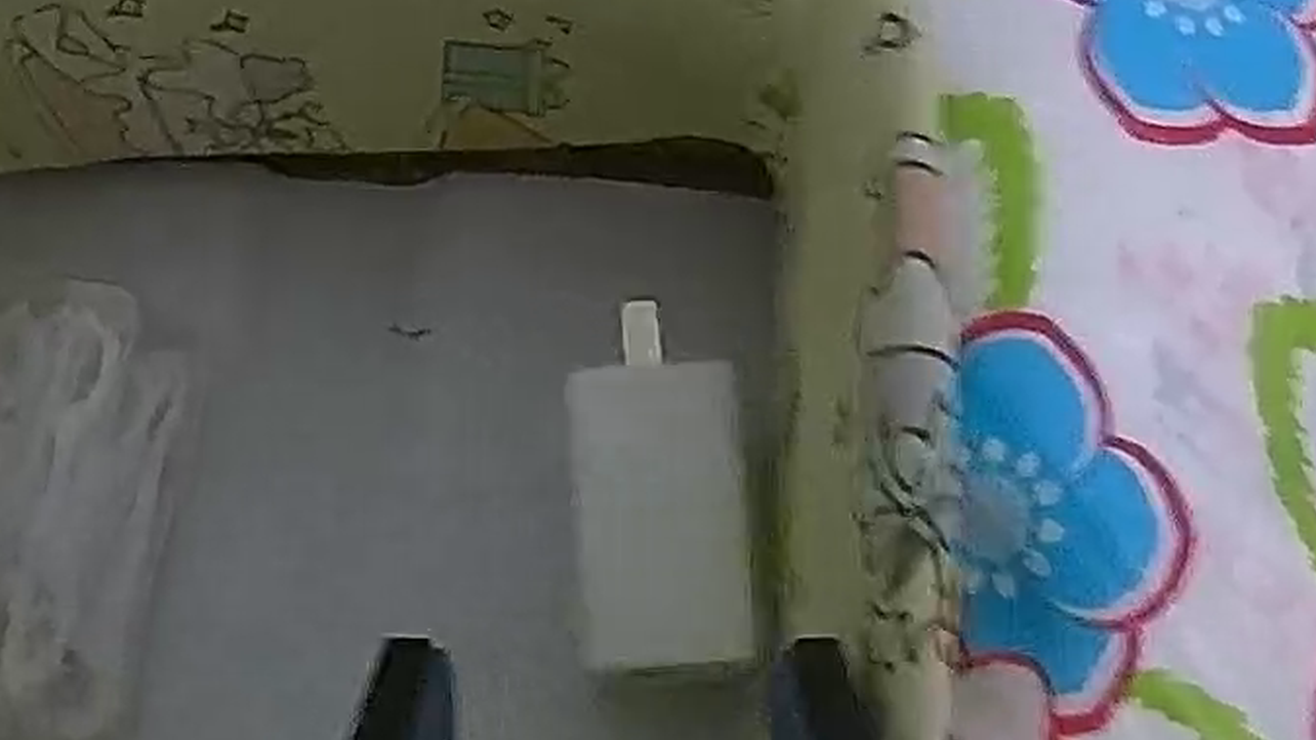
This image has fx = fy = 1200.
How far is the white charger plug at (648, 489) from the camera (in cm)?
17.6
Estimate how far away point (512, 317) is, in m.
0.225
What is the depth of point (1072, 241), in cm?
23.1
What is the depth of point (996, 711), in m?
0.201
